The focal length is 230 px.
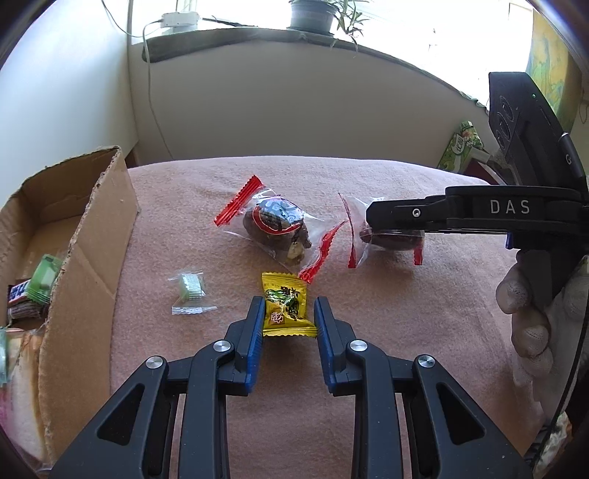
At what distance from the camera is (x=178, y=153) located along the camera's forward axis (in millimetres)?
588

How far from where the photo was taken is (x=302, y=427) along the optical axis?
89 millimetres

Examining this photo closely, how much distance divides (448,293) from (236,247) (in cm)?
18.0

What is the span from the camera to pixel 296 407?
9.7 centimetres

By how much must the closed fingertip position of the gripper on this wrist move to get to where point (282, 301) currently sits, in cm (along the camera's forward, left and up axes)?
(-0.9, 0.4, 0.4)

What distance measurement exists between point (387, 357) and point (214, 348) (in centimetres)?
6.5

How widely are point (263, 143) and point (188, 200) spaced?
0.53m

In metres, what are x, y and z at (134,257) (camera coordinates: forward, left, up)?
(0.143, 0.118, -0.009)

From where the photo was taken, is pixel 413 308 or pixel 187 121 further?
pixel 187 121

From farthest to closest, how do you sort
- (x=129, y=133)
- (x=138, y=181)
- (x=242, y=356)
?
1. (x=129, y=133)
2. (x=138, y=181)
3. (x=242, y=356)

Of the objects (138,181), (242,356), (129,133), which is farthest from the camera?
(129,133)

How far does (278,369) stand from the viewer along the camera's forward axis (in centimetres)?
11.1

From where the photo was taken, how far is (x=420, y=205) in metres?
0.11

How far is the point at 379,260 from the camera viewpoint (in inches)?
6.74

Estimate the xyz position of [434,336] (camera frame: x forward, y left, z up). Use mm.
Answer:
(131, -105, -66)

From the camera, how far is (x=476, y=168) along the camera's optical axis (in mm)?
662

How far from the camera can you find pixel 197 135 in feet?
1.85

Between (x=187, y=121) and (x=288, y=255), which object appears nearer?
(x=288, y=255)

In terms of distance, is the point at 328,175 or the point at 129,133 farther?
the point at 129,133

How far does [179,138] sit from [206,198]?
0.52 m

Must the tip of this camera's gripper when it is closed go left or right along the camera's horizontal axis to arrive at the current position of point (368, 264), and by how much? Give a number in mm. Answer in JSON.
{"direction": "right", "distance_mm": 60}

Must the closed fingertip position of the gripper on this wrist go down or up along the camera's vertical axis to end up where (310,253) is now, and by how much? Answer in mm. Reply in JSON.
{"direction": "up", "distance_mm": 29}

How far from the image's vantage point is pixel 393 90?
0.55 meters

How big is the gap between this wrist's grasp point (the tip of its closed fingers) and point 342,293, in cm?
4.0

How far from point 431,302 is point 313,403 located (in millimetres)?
119

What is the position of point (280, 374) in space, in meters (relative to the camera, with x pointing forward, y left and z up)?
(0.110, 0.005, -0.070)

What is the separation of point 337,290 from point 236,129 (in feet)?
1.96
